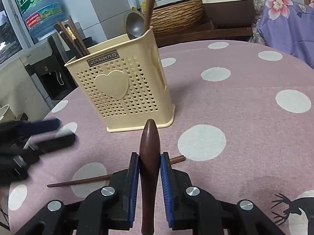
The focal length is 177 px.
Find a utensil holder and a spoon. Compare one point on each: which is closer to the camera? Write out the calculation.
Utensil holder: pixel (124, 89), depth: about 26.0 cm
Spoon: pixel (148, 186), depth: about 11.4 cm
Depths: 11.4 < 26.0
Answer: spoon
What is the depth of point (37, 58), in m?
0.881
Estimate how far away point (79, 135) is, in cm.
36.5
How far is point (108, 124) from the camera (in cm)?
32.7
